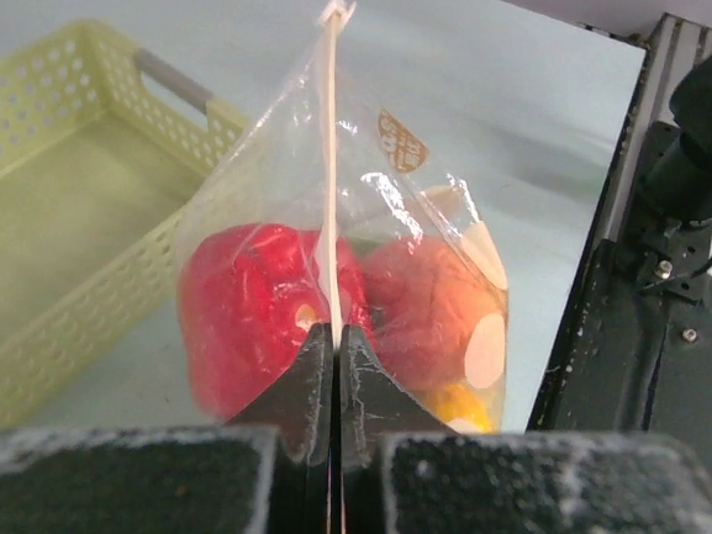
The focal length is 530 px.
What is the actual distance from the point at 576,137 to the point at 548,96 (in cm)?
6.0

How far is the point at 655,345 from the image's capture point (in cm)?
39.8

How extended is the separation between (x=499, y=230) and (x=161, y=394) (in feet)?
0.965

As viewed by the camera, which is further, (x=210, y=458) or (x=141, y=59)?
(x=141, y=59)

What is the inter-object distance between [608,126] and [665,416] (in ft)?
0.979

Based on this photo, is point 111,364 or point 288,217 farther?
point 111,364

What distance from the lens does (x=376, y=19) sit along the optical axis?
59.7 cm

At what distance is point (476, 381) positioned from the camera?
0.637ft

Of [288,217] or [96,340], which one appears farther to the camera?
[96,340]

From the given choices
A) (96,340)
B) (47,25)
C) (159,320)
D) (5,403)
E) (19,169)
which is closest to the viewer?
(5,403)

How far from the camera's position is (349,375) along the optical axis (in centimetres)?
10.6

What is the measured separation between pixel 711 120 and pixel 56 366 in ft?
1.527

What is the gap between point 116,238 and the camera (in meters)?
0.406

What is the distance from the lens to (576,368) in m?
0.384

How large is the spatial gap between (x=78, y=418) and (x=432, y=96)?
419 mm

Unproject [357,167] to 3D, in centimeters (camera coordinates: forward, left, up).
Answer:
(19.6, 0.0, 3.7)

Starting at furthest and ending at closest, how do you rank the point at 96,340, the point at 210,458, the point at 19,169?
the point at 19,169 > the point at 96,340 > the point at 210,458

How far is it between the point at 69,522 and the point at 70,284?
39.8 cm

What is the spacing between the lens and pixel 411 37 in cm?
58.4

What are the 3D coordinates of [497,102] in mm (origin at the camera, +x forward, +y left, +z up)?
(538, -143, 165)

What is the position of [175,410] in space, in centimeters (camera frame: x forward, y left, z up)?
(34.1, 11.7, -9.3)

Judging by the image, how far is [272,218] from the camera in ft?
0.597

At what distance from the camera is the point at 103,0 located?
1.875ft
